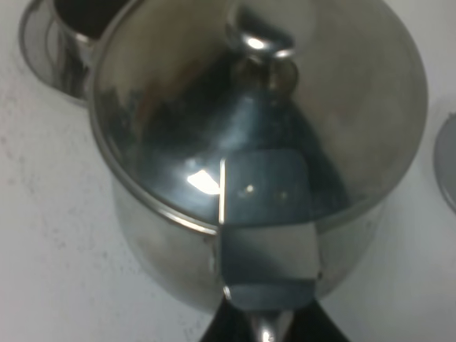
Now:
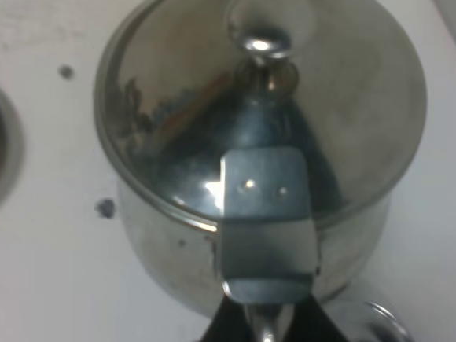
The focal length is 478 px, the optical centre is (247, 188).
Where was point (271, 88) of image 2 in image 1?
moved
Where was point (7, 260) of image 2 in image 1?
hidden
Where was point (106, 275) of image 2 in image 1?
hidden
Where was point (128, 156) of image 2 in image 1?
moved
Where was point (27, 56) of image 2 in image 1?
out of view
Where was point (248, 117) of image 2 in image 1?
moved
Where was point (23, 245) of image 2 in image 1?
hidden
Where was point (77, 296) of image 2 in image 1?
hidden
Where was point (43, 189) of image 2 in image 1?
hidden
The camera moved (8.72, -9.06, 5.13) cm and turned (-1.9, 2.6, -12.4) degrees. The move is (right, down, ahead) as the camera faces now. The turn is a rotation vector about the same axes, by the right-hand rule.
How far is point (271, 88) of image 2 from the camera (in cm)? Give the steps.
In image 1: it moved, so can't triangulate
Depth ≈ 12.5 cm
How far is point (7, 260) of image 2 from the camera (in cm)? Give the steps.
In image 1: hidden, so can't triangulate
Depth ≈ 22.1 cm
